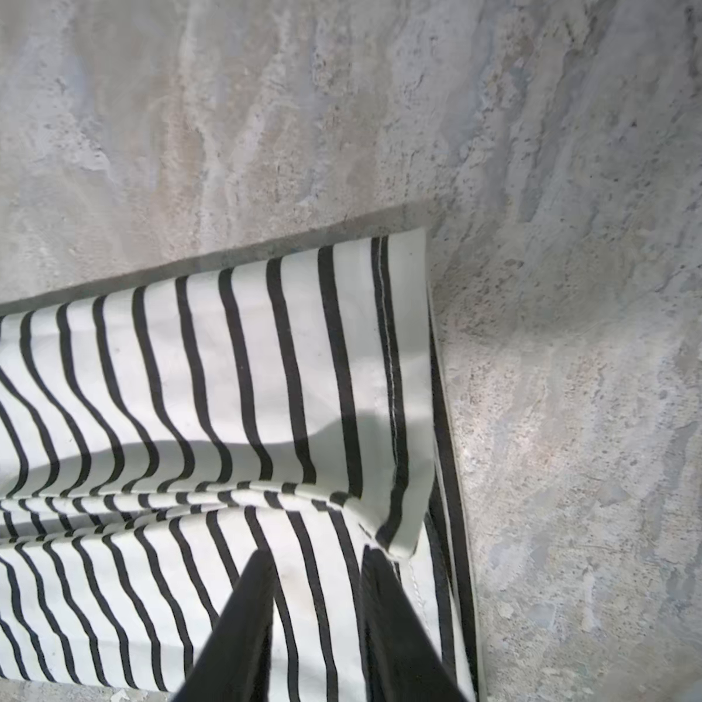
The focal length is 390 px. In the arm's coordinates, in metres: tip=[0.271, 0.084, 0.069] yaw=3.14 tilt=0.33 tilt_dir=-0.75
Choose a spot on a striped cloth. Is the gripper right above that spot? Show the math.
Striped cloth: pixel (16, 488)
Spot straight below the gripper: (345, 452)
Offset right in the image ≈ -0.163 m
Offset up in the image ≈ -0.038 m
Image right, in the arm's axes = (cos(yaw), sin(yaw)) = (cos(3.14), sin(3.14)) = (-1.000, 0.002)
Image up, in the arm's axes = (-sin(yaw), cos(yaw)) = (-0.002, -1.000)
Move = offset right × image right + offset up × image up = -0.163 × (-1.000, 0.002) + (-0.038) × (-0.002, -1.000) = (0.163, 0.038) m
Target = tip + move = (0.271, 0.084) + (0.163, 0.038) = (0.434, 0.122) m
Length of the move = √(0.163² + 0.038²) = 0.167 m
Lined up (within 0.02 m)? 0.167 ≥ 0.02, so no
